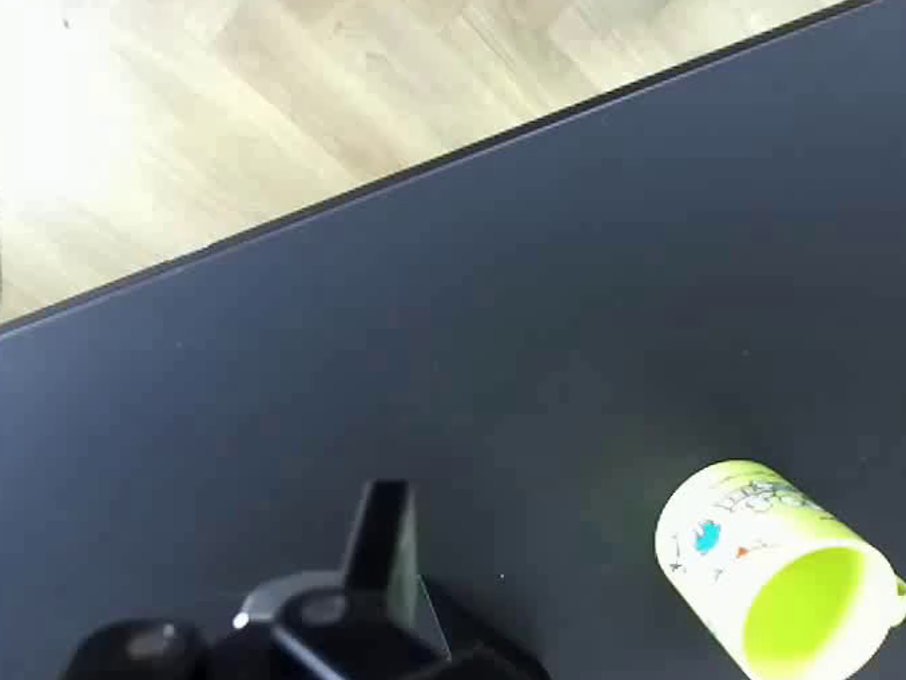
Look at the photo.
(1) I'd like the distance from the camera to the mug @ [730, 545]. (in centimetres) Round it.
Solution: 48 centimetres
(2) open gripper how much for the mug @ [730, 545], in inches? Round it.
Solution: 3 inches
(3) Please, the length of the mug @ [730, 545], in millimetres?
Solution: 127 millimetres
